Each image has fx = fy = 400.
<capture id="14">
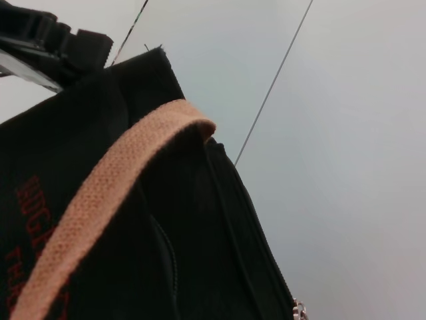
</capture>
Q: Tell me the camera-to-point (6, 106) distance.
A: about 66.6 centimeters
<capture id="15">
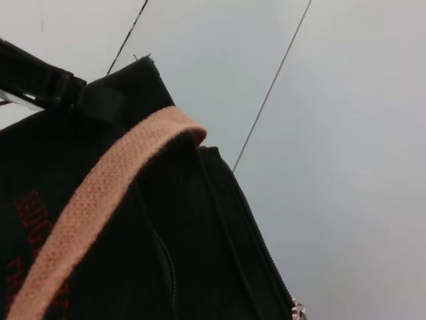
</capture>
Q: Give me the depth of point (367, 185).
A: about 50.7 centimeters
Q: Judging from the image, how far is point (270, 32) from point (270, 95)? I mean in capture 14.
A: about 12.1 centimeters
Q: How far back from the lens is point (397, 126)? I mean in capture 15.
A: about 52.2 centimeters
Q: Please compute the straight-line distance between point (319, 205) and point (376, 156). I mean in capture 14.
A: about 9.4 centimeters
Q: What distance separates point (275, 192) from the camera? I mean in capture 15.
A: about 55.1 centimeters
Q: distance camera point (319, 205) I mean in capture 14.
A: about 51.9 centimeters
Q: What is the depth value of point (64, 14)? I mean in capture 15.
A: about 72.6 centimeters
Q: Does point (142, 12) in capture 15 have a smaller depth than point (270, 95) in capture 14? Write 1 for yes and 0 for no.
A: 0
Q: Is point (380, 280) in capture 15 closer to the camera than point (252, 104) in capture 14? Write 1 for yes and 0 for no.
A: 1
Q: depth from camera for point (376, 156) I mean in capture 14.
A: about 51.6 centimeters
